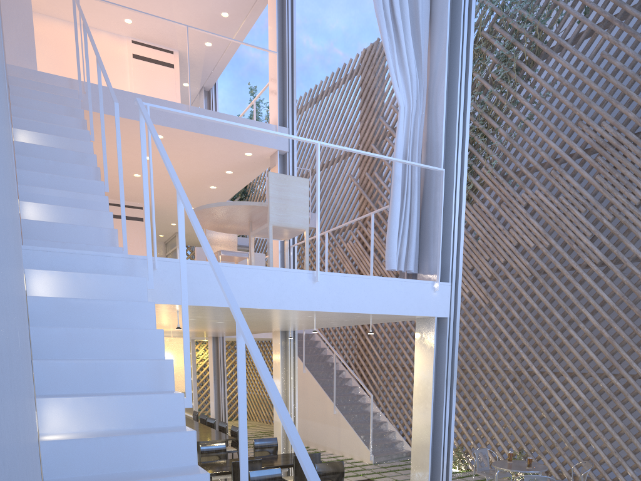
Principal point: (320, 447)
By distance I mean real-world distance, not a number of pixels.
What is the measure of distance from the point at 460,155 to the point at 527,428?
7.90 feet

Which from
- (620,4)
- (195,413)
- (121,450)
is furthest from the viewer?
(195,413)

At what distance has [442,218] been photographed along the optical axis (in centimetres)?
252

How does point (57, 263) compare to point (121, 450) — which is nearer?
point (121, 450)

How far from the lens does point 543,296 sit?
3938 mm

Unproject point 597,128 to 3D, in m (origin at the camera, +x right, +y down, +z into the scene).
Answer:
(1.88, -2.17, 3.49)

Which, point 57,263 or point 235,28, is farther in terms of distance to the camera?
point 235,28

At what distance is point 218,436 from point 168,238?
3.95 meters

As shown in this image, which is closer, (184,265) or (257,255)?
(184,265)

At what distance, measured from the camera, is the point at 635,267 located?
3.39 m

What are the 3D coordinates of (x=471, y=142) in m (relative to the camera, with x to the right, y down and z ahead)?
(1.29, -2.60, 4.40)

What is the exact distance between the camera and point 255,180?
7424 mm

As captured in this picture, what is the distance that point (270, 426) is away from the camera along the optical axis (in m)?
7.54

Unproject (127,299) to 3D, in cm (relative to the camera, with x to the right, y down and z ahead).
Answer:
(-65, -50, 174)

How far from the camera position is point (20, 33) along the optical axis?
10.7ft

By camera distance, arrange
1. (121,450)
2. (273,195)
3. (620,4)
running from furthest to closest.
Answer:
(620,4) → (273,195) → (121,450)

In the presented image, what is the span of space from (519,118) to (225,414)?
12.9 ft

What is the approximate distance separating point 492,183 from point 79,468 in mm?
4194

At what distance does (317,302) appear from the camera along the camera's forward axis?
2.20 meters

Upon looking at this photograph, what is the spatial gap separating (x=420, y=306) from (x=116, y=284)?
4.54 ft

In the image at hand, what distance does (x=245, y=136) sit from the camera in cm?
375

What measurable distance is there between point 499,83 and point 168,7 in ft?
8.83

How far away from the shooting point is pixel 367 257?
5540mm
